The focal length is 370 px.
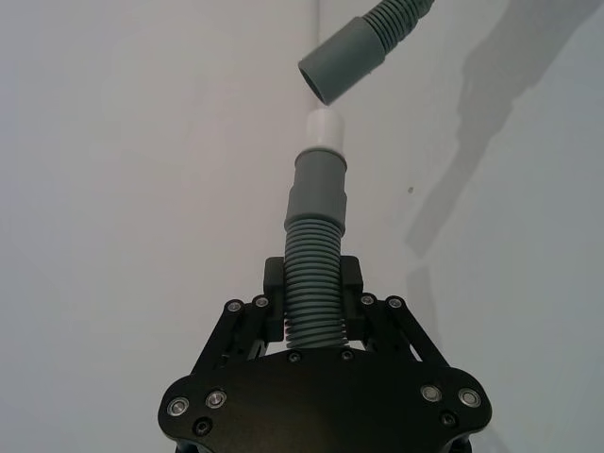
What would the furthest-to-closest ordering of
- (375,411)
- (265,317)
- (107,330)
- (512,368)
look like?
(107,330), (512,368), (265,317), (375,411)

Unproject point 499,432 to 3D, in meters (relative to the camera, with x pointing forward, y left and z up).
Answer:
(0.175, -0.095, -0.098)

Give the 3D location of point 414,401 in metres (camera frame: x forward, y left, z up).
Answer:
(0.092, -0.028, -0.043)

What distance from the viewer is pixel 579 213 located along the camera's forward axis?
0.178 metres

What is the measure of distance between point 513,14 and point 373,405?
0.277 meters

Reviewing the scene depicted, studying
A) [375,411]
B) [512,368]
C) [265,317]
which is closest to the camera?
[375,411]

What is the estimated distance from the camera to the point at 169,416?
87 mm

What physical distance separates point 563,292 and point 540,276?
0.042ft

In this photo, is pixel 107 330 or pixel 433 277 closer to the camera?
pixel 433 277

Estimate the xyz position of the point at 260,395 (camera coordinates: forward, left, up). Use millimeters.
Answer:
(89, 10, -40)

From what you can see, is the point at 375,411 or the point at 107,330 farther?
the point at 107,330

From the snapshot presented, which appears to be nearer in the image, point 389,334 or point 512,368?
point 389,334

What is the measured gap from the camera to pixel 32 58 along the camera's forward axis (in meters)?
0.449

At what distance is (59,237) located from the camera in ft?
1.265

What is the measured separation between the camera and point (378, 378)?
9.7 cm

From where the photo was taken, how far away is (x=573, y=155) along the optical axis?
189 mm

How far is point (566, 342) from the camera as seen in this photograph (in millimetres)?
166

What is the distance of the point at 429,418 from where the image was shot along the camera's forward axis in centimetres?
8.8

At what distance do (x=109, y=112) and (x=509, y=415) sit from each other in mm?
494

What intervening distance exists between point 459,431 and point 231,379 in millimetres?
56

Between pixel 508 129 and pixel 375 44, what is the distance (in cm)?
11.0

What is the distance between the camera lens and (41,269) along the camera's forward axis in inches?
14.57

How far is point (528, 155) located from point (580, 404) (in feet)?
0.422
